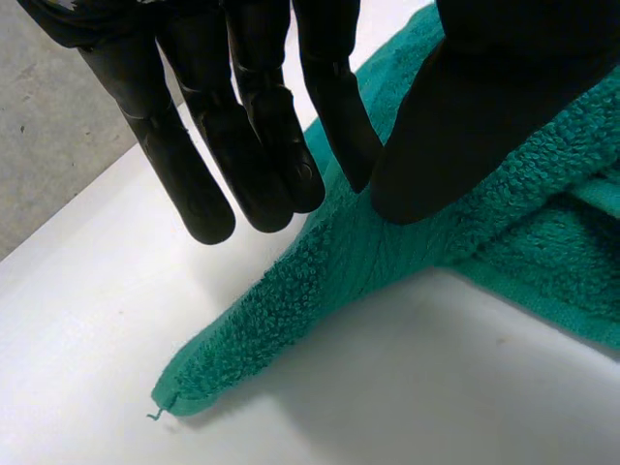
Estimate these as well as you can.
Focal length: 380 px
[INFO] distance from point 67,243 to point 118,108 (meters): 0.25
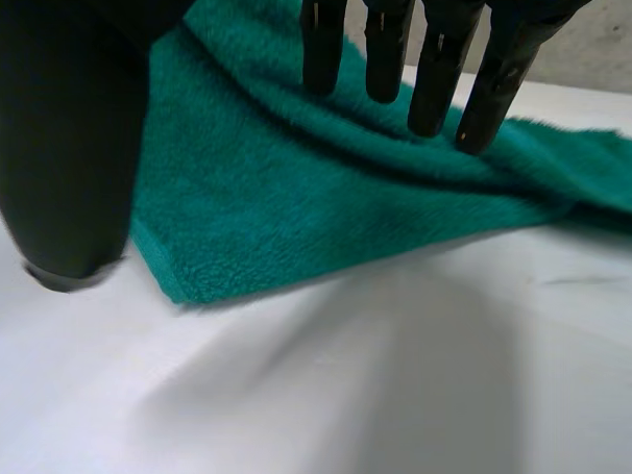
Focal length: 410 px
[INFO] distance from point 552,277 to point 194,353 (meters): 0.17
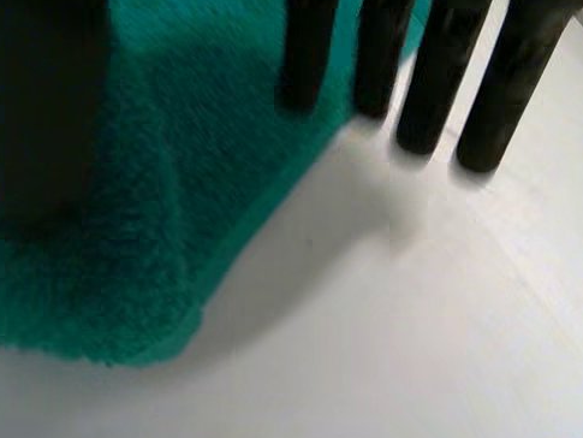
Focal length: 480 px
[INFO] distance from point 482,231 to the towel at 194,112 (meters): 0.14
